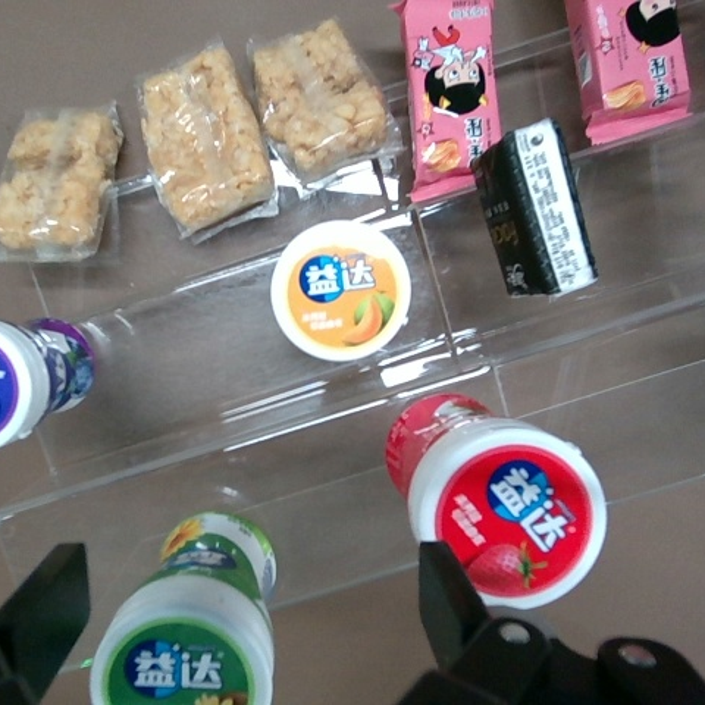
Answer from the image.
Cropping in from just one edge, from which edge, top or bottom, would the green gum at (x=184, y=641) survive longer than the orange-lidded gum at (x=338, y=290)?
top

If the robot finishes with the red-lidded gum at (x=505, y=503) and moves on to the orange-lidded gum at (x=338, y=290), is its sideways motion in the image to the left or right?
left

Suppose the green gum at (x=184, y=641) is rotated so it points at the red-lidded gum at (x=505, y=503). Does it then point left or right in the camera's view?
right

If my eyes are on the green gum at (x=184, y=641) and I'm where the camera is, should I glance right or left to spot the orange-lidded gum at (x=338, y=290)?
right

